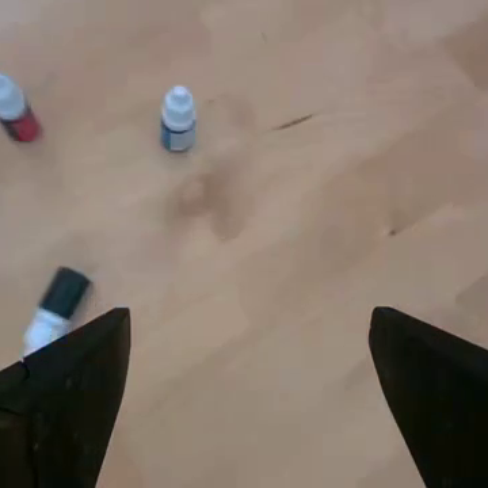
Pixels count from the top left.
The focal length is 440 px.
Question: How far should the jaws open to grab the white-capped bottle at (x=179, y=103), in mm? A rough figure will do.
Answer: 18

